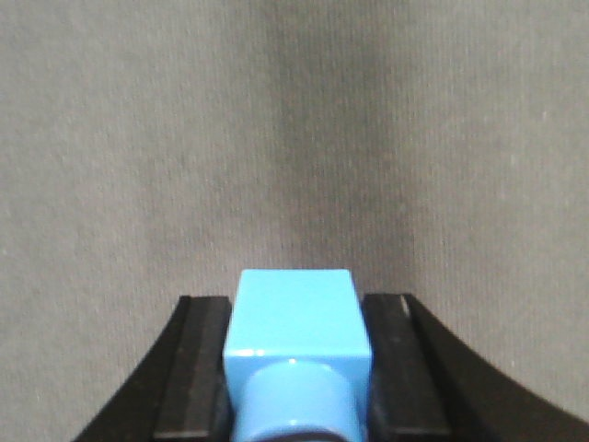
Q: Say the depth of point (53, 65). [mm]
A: Estimated at 226 millimeters.
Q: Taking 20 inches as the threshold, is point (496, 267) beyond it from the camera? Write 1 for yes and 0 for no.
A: 0
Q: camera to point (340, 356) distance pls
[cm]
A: The camera is 8.3 centimeters from point (340, 356).
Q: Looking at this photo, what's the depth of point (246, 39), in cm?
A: Its depth is about 21.7 centimeters.
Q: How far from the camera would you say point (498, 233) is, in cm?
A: 21.8 centimeters.
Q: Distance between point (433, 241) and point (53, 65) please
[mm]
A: 204 millimeters
